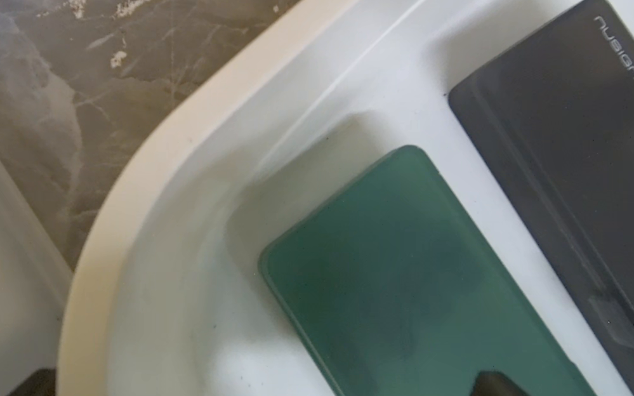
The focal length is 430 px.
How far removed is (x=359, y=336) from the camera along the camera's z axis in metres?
0.147

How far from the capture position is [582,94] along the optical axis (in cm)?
17.7

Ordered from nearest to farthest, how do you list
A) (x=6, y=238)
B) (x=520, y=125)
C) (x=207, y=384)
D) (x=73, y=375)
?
(x=73, y=375) → (x=6, y=238) → (x=207, y=384) → (x=520, y=125)

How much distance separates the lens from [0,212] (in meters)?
0.119

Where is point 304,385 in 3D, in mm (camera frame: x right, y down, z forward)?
(-6, 62, 160)

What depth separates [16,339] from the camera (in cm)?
11.6

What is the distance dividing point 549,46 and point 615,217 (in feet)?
0.213

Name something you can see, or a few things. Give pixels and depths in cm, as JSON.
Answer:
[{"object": "green case", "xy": [406, 286], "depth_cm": 15.2}]

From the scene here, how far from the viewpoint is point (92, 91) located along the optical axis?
15.2 cm

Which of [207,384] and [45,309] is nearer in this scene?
[45,309]

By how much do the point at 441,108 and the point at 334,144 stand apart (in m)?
0.050

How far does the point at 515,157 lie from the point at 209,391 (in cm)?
13.8

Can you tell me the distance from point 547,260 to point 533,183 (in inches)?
1.45

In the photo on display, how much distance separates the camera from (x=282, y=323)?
0.526 ft

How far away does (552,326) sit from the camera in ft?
0.626

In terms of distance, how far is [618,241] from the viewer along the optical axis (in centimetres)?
17.4

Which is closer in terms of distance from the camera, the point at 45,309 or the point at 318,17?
the point at 318,17

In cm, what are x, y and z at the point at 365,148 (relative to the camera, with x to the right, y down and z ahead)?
(1.9, -2.0, 17.8)
